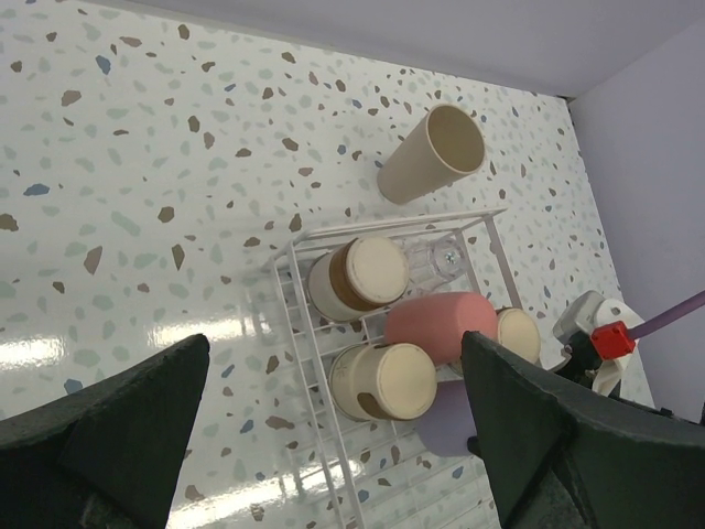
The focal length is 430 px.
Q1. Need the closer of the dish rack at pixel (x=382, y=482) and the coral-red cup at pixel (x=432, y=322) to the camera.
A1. The coral-red cup.

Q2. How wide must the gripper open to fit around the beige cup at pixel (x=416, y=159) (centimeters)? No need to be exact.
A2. 7 cm.

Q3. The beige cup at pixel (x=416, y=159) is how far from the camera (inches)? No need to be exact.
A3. 19 in.

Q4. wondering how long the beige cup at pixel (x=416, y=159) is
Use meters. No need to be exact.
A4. 0.14 m.

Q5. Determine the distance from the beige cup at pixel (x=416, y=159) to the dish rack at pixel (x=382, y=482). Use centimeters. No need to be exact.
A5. 36 cm.

